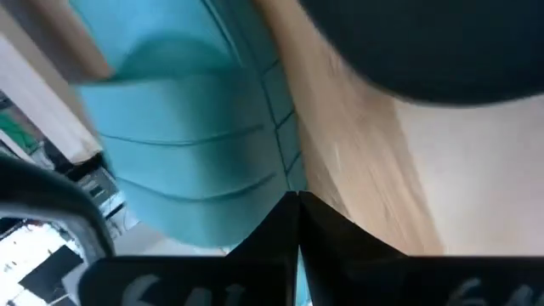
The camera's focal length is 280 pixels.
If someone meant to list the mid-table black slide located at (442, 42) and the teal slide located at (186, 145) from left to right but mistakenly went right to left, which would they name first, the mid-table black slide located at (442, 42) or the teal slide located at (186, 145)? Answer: the mid-table black slide
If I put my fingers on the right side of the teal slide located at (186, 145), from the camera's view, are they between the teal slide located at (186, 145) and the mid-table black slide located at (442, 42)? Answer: yes
